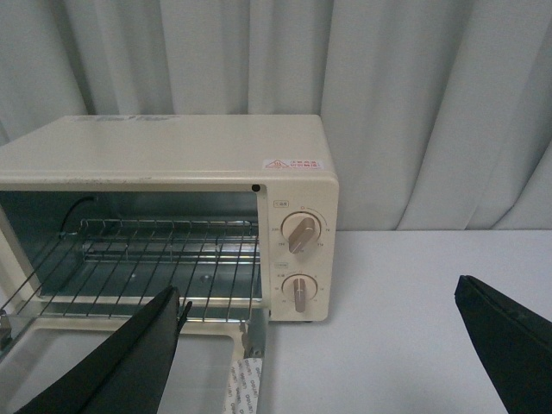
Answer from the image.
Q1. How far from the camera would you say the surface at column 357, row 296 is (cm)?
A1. About 45.7 centimetres.

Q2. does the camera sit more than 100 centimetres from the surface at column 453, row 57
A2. No.

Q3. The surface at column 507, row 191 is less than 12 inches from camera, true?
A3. No.

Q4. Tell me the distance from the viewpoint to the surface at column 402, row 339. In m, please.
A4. About 0.398 metres.

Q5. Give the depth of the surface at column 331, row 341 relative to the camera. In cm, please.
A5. About 39.6 centimetres.

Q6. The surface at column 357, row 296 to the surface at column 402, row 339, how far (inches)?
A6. About 3.1 inches.

